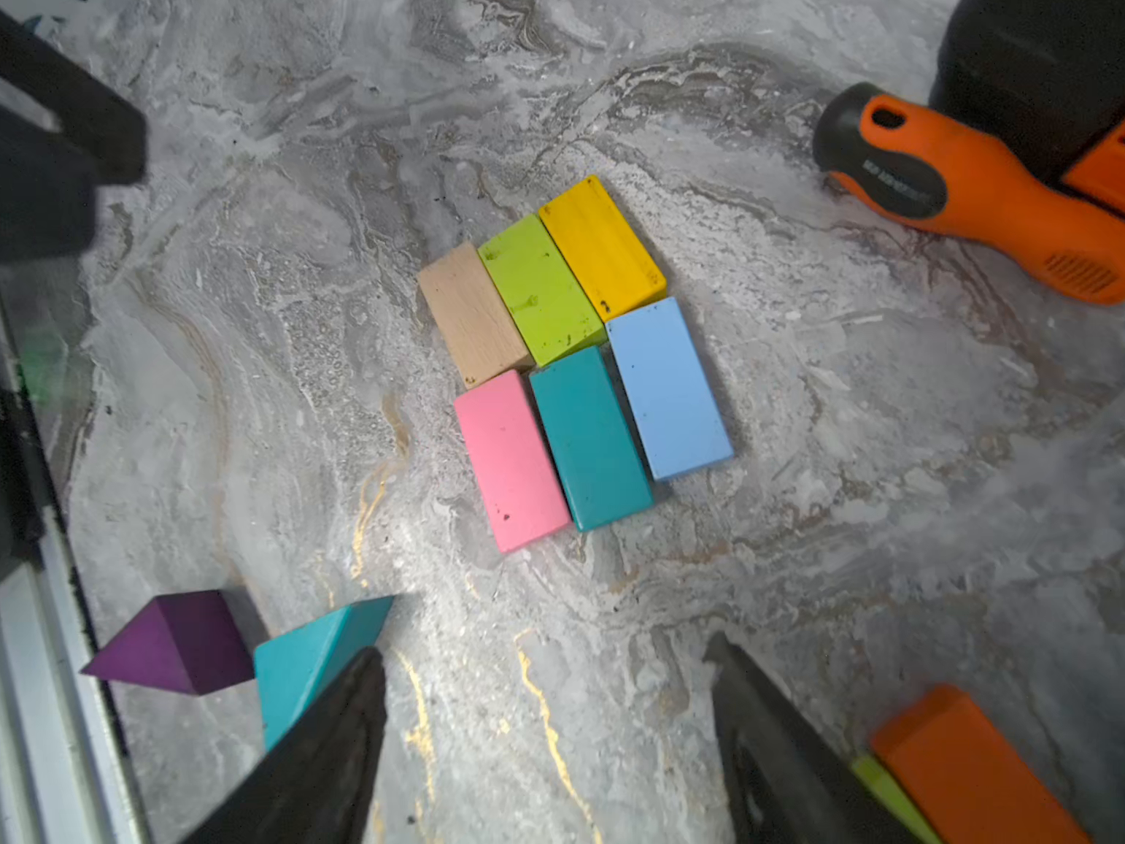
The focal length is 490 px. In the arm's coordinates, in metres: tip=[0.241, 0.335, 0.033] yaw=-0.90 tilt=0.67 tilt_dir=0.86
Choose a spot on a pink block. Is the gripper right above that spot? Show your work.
Pink block: at (526, 507)
Where the gripper would land: (577, 620)
Error right in the image ≈ -0.015 m
Error up in the image ≈ 0.028 m
Image right, in the arm's axes = (cos(yaw), sin(yaw)) = (cos(-0.90), sin(-0.90)) = (0.622, -0.783)
Image up, in the arm's axes = (-sin(yaw), cos(yaw)) = (0.783, 0.622)
Move = error right × image right + error up × image up = -0.015 × (0.622, -0.783) + 0.028 × (0.783, 0.622) = (0.013, 0.029) m
Target = tip + move = (0.241, 0.335) + (0.013, 0.029) = (0.254, 0.364) m
Length of the move = √(0.013² + 0.029²) = 0.032 m
Lined up (within 0.02 m)? 0.032 ≥ 0.02, so no
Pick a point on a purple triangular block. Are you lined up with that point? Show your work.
Purple triangular block: at (200, 659)
Where the gripper would land: (577, 620)
Error right in the image ≈ -0.131 m
Error up in the image ≈ -0.021 m
Image right, in the arm's axes = (cos(yaw), sin(yaw)) = (cos(-0.90), sin(-0.90)) = (0.622, -0.783)
Image up, in the arm's axes = (-sin(yaw), cos(yaw)) = (0.783, 0.622)
Move = error right × image right + error up × image up = -0.131 × (0.622, -0.783) + (-0.021) × (0.783, 0.622) = (-0.098, 0.090) m
Target = tip + move = (0.241, 0.335) + (-0.098, 0.090) = (0.143, 0.425) m
Length of the move = √((-0.098)² + 0.090²) = 0.133 m
Lined up (within 0.02 m)? 0.133 ≥ 0.02, so no
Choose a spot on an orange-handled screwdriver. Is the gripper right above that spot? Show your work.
Orange-handled screwdriver: at (934, 173)
Where the gripper would land: (577, 620)
Error right in the image ≈ 0.097 m
Error up in the image ≈ 0.109 m
Image right, in the arm's axes = (cos(yaw), sin(yaw)) = (cos(-0.90), sin(-0.90)) = (0.622, -0.783)
Image up, in the arm's axes = (-sin(yaw), cos(yaw)) = (0.783, 0.622)
Move = error right × image right + error up × image up = 0.097 × (0.622, -0.783) + 0.109 × (0.783, 0.622) = (0.146, -0.008) m
Target = tip + move = (0.241, 0.335) + (0.146, -0.008) = (0.387, 0.327) m
Length of the move = √(0.146² + (-0.008)²) = 0.146 m
Lined up (within 0.02 m)? 0.146 ≥ 0.02, so no
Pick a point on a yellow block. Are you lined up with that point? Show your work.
Yellow block: at (604, 252)
Where the gripper would land: (577, 620)
Error right in the image ≈ 0.009 m
Error up in the image ≈ 0.104 m
Image right, in the arm's axes = (cos(yaw), sin(yaw)) = (cos(-0.90), sin(-0.90)) = (0.622, -0.783)
Image up, in the arm's axes = (-sin(yaw), cos(yaw)) = (0.783, 0.622)
Move = error right × image right + error up × image up = 0.009 × (0.622, -0.783) + 0.104 × (0.783, 0.622) = (0.087, 0.058) m
Target = tip + move = (0.241, 0.335) + (0.087, 0.058) = (0.328, 0.393) m
Length of the move = √(0.087² + 0.058²) = 0.105 m
Lined up (within 0.02 m)? 0.105 ≥ 0.02, so no
